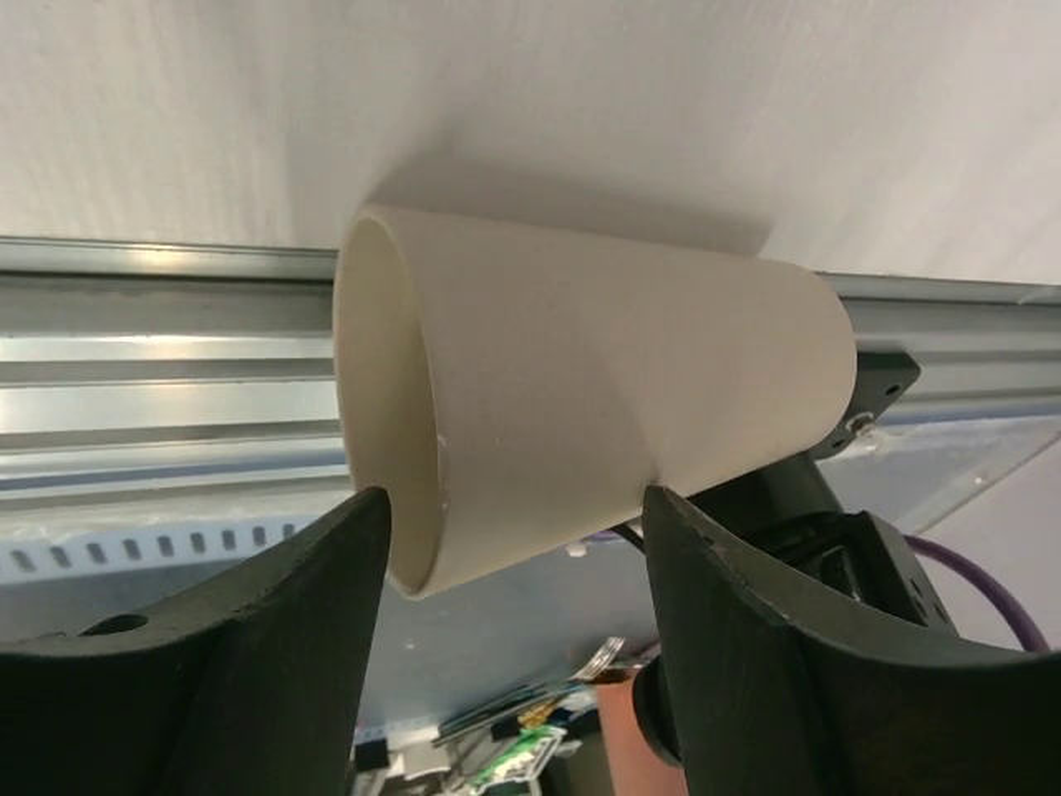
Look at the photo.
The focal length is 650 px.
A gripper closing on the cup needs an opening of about 3.4 in.
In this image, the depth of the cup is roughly 4.8 in.
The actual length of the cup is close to 5.4 in.
